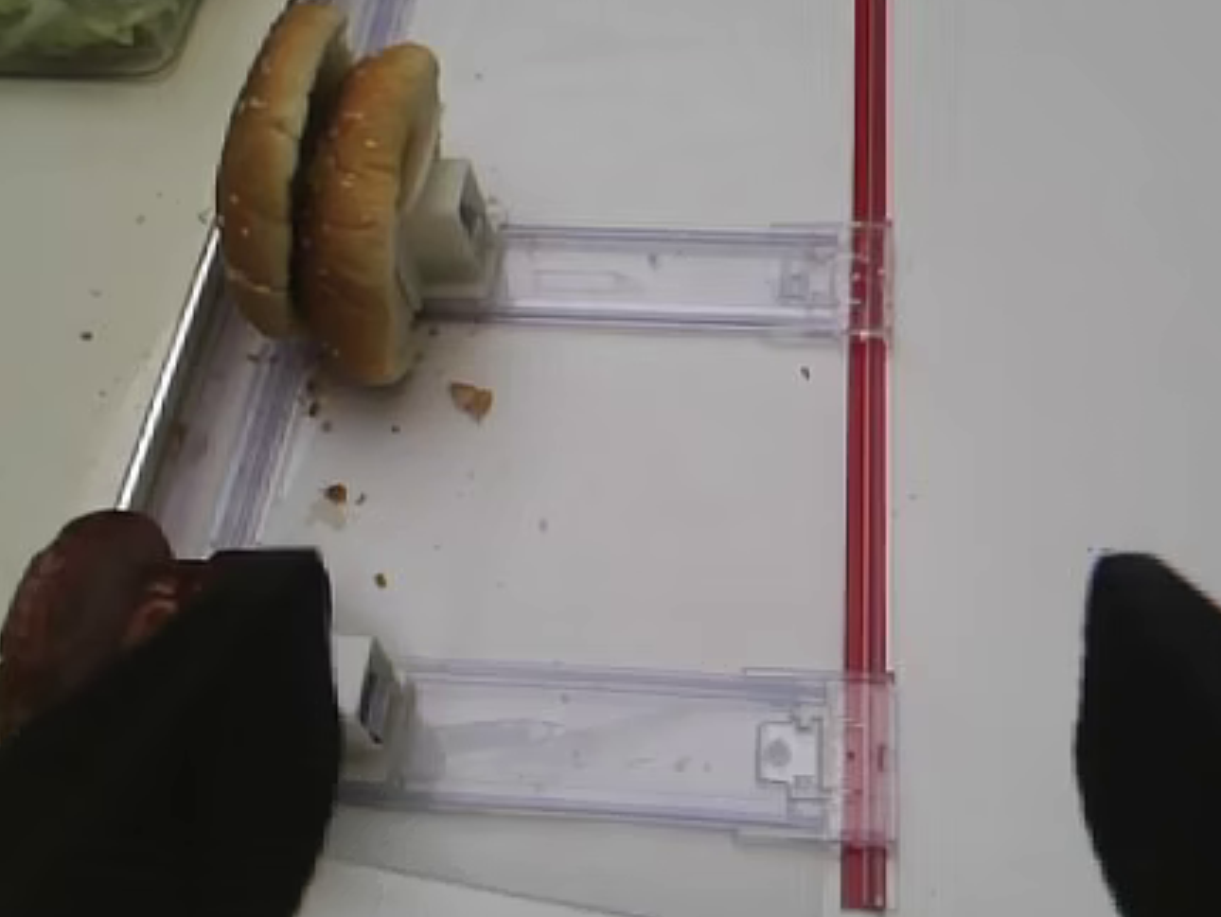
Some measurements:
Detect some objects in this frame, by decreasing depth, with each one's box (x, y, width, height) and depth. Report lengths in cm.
clear plastic rail: [426, 224, 460, 117], 40.5 cm
clear plastic rail: [338, 661, 556, 185], 32.7 cm

